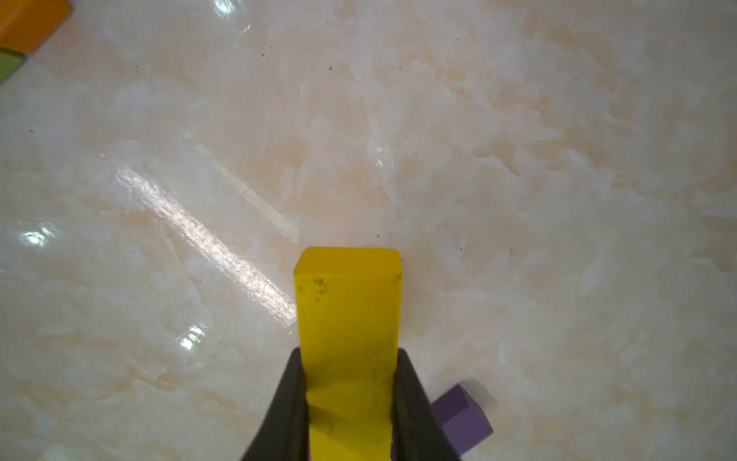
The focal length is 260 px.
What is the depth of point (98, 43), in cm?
11.4
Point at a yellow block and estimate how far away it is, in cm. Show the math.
Pixel: (341, 423)
Opposite edges: (301, 354), (397, 354)
Apparent span = 397 - 301 = 96 px
Real span ≈ 2.7 cm
Distance from the camera = focal length · real span / apparent span = 260 · 2.7 / 96 = 7.3 cm
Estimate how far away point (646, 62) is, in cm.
13.3
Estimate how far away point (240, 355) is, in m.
0.154
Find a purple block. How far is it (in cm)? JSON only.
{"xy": [461, 418], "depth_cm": 15.7}
